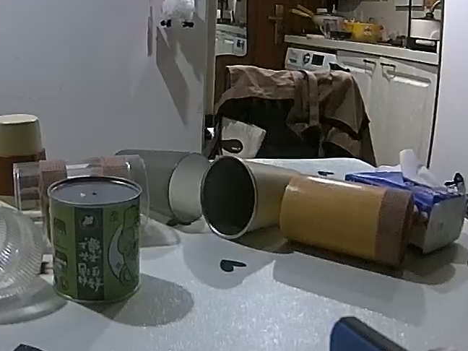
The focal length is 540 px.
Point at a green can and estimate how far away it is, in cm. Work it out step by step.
Pixel: (96, 220)
Opposite edges: (94, 177), (98, 302)
Apparent size = sqrt((98 - 94)^2 + (302 - 177)^2) = 125 px
Real size: about 10.0 cm
Distance from the camera = focal length * real size / apparent size = 540 * 10.0 / 125 = 43.2 cm
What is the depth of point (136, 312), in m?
0.403
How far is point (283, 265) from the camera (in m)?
0.483
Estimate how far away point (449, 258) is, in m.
0.495
